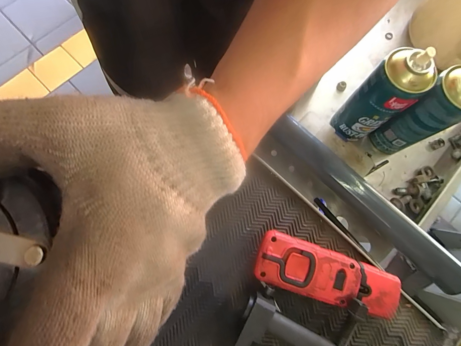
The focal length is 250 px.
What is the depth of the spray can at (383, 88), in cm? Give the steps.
Endpoints: (342, 139), (433, 47)
True size ≈ 18.2 cm
Apparent size = √((433 - 342)² + (139 - 47)²) = 129 px
Distance from the camera = focal length · true size / apparent size = 250 · 18.2 / 129 = 35.3 cm
